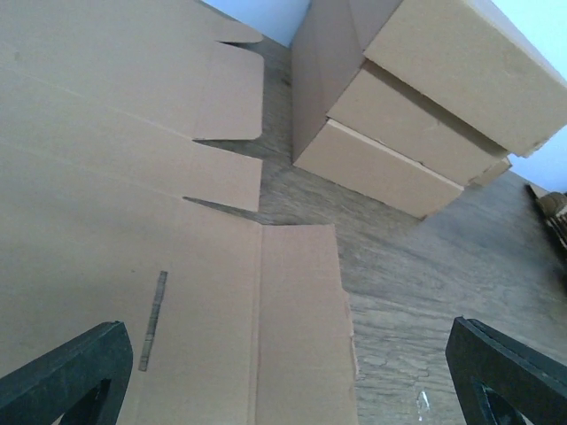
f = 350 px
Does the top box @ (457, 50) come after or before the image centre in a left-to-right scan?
After
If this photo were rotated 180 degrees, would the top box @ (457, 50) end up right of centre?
No
